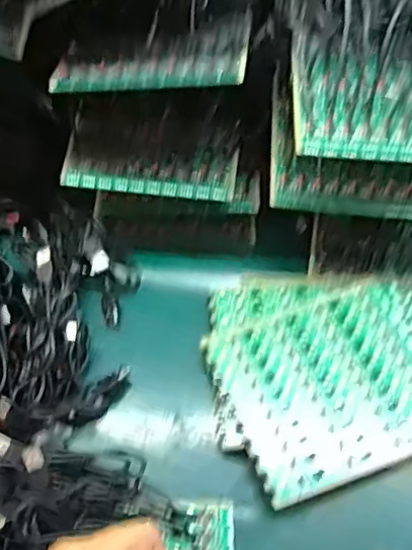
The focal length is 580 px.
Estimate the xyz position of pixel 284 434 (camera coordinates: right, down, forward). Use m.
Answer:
(0.058, 0.117, 0.415)

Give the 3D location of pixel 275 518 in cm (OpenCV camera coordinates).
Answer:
(5.0, 17.4, 39.6)

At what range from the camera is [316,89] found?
0.443m

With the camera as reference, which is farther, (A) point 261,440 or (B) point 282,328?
(B) point 282,328

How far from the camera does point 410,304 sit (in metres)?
0.490

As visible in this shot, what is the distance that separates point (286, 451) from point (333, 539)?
2.69 inches

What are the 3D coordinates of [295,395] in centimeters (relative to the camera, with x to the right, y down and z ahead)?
(6.7, 9.2, 43.3)

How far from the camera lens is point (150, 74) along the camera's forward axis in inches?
17.82

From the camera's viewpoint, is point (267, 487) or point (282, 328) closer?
point (267, 487)

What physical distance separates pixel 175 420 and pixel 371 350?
0.162 m

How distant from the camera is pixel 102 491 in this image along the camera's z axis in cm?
37.8

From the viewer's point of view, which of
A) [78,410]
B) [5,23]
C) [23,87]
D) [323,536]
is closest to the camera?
[323,536]

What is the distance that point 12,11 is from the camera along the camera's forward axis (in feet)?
1.576

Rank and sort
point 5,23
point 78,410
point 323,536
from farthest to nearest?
point 5,23 > point 78,410 > point 323,536

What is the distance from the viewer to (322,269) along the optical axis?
1.701 feet

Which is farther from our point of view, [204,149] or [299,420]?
[204,149]

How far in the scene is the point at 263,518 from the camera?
1.296ft

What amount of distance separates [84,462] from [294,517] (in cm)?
15.3

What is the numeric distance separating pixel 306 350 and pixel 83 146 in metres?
0.253

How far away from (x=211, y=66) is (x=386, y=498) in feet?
1.100

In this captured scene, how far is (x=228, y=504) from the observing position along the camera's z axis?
0.399m

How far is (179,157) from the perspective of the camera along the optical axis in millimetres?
507

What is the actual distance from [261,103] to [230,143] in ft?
0.131
